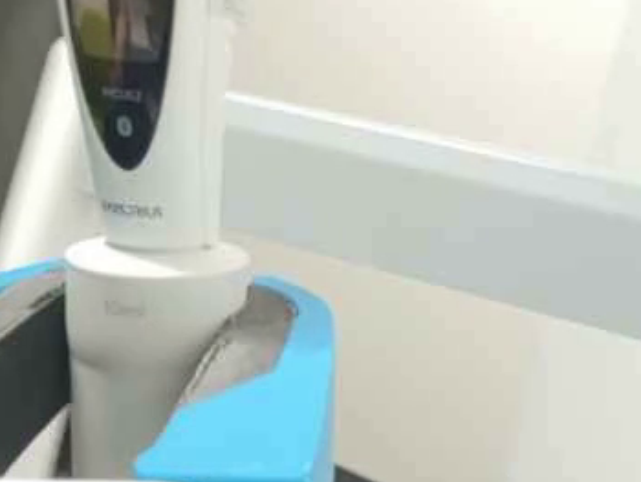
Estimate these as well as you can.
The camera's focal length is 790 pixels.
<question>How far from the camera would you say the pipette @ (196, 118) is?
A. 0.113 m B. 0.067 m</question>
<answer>A.</answer>
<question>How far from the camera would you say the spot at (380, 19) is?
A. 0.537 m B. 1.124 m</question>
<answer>B.</answer>
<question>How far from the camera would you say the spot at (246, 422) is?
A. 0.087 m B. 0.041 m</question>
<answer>A.</answer>
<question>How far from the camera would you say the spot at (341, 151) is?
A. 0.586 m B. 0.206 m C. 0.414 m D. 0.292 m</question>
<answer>D.</answer>
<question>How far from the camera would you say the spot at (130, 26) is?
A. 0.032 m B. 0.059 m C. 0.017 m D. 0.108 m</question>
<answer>D.</answer>
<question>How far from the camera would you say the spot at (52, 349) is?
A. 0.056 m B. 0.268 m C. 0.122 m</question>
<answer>C.</answer>
